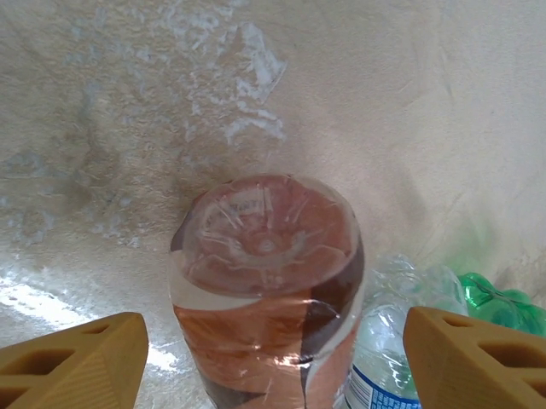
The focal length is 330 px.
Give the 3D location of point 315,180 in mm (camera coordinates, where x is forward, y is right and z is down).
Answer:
(149, 20, -10)

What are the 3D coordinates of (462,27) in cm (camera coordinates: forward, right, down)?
(16.1, 9.5, -8.6)

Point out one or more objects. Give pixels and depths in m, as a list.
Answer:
- brown-labelled bottle (269, 281): 0.082 m

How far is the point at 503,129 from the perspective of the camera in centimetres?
20.8

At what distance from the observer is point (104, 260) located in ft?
0.38

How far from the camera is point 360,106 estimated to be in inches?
5.82

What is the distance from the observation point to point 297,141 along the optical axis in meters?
0.14

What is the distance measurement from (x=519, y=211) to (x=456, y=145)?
11.6cm

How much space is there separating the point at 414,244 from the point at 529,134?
11.7 cm

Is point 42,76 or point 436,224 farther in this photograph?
point 436,224

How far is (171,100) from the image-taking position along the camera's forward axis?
10.9 centimetres

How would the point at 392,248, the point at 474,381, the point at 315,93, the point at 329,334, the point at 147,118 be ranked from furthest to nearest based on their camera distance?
the point at 392,248 → the point at 315,93 → the point at 147,118 → the point at 329,334 → the point at 474,381

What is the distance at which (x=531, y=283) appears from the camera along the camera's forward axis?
1.044 ft

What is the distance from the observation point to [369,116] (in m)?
0.15

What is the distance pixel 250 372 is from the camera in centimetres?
9.0

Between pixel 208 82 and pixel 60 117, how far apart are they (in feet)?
0.15

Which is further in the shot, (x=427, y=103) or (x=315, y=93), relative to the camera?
(x=427, y=103)

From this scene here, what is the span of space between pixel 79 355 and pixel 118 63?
8.0 cm
